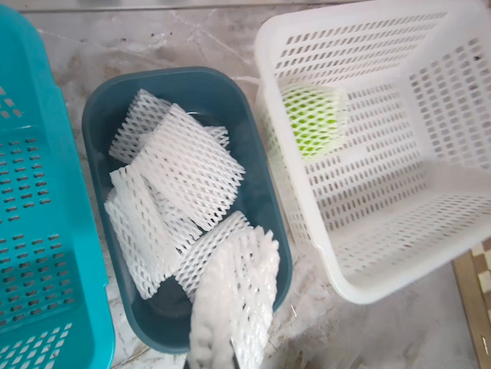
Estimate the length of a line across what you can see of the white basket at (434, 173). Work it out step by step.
True size ≈ 26.7 cm
Opposite edges: (356, 3), (439, 265)
Apparent size = sqrt((439 - 356)^2 + (265 - 3)^2) = 275 px
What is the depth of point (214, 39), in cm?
33.5
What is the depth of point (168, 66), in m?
0.31
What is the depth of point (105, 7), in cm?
31.2
